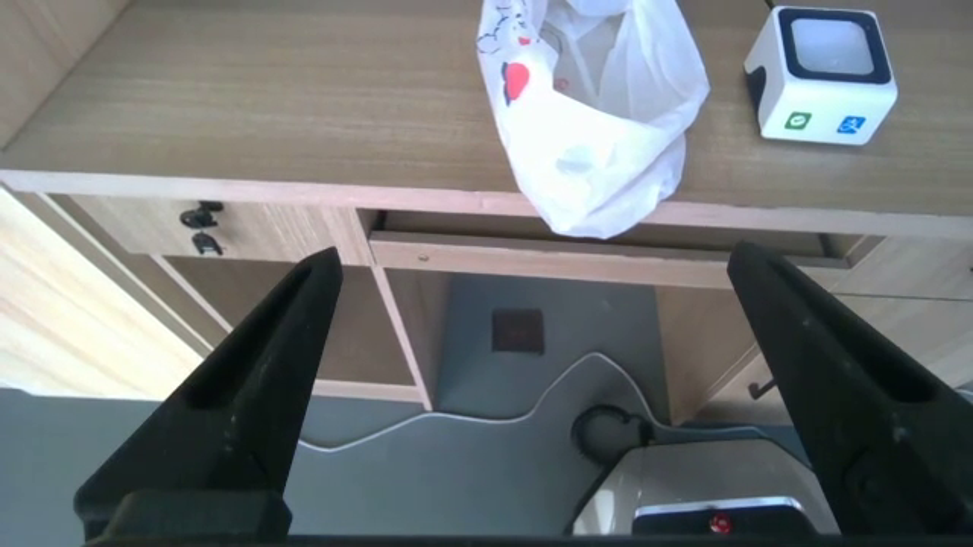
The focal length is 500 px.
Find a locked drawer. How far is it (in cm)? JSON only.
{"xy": [160, 227], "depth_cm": 51.9}
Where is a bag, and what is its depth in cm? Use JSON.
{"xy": [593, 69], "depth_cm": 50.9}
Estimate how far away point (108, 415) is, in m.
1.063
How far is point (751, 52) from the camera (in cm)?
48.2
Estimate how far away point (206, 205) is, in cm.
48.2
